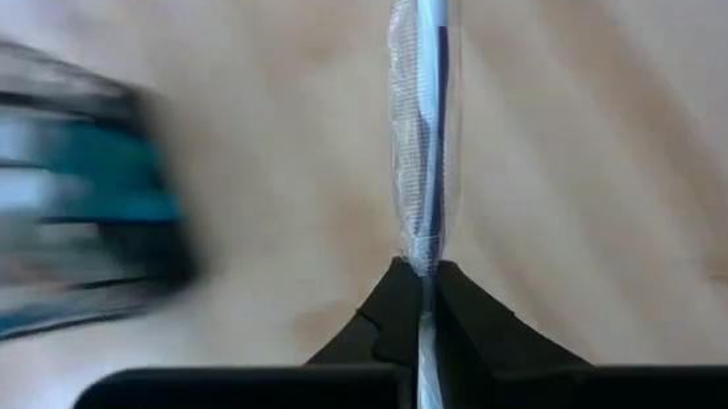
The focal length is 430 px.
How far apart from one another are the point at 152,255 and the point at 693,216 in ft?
1.146

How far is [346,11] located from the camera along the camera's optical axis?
1.008 ft

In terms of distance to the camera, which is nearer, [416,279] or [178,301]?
[416,279]

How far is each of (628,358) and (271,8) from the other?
0.340 meters

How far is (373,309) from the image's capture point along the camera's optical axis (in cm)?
7.7

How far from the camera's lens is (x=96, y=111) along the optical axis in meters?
0.313

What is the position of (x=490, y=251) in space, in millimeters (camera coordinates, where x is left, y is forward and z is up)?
(-80, 267, -30)

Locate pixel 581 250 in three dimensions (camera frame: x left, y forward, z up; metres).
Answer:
(-0.133, 0.254, -0.028)

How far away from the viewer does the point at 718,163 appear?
0.238 m

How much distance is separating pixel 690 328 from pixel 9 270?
38.0cm

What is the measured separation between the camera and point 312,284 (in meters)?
0.294

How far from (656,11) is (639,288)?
0.171 m

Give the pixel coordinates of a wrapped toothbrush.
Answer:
(421,134)

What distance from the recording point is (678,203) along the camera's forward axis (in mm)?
242

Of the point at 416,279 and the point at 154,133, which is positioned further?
the point at 154,133

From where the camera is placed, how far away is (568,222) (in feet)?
0.842

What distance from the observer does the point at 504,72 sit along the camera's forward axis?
0.273 m
